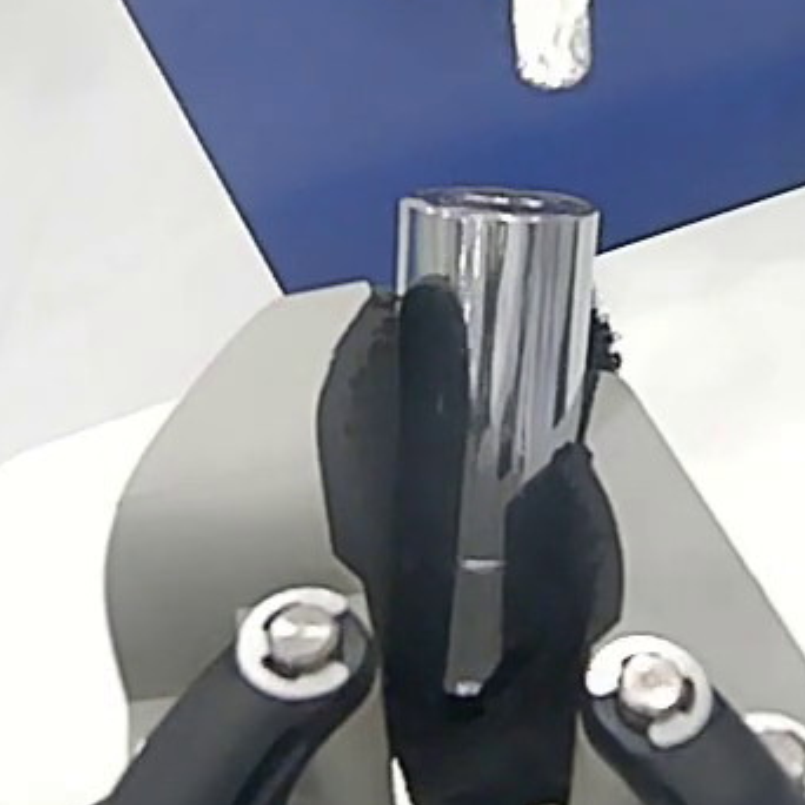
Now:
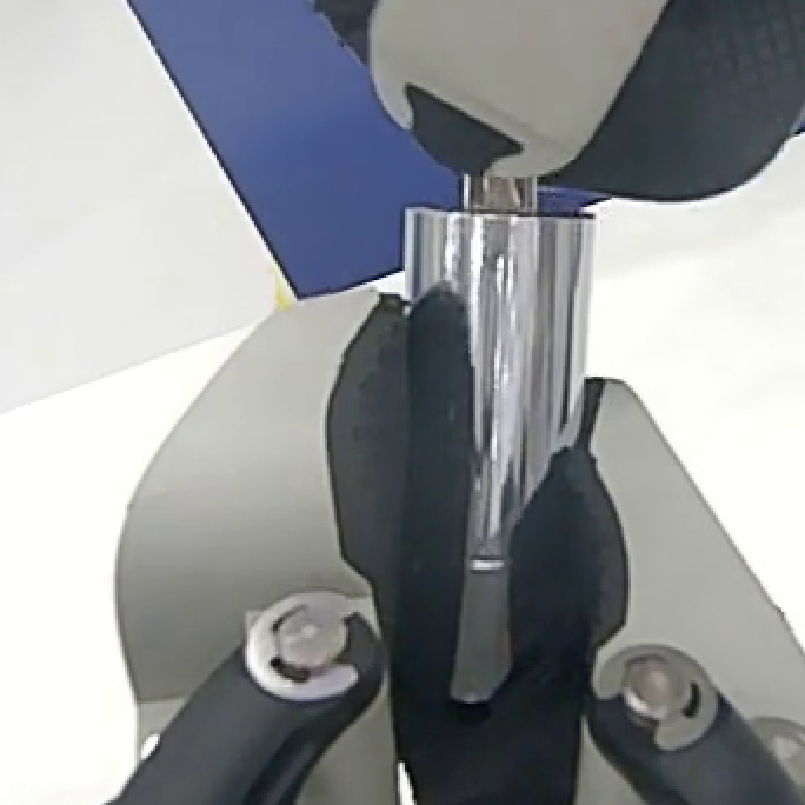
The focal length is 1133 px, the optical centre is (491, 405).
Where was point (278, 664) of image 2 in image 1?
moved
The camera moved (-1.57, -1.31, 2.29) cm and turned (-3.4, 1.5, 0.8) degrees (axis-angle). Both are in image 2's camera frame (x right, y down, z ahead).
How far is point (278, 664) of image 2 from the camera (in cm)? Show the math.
In image 1: it moved, so can't triangulate
Depth by eye ≈ 8.6 cm
